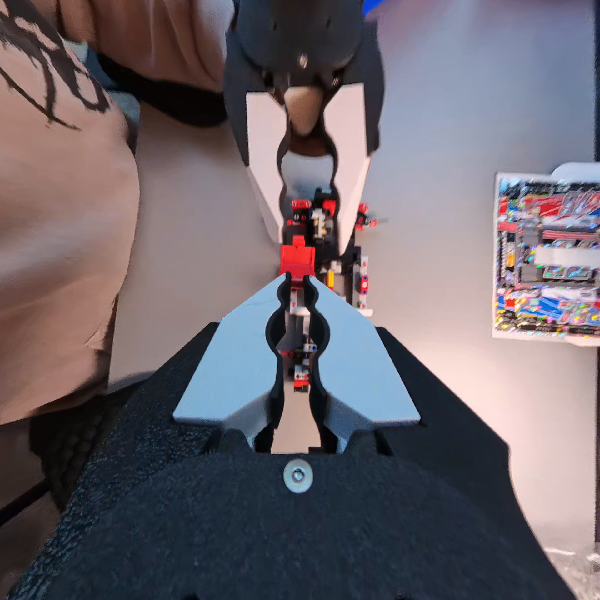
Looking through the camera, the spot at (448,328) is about twelve inches away.
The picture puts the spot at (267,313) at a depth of four inches.
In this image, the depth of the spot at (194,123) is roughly twelve inches.
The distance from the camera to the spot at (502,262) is twelve inches.
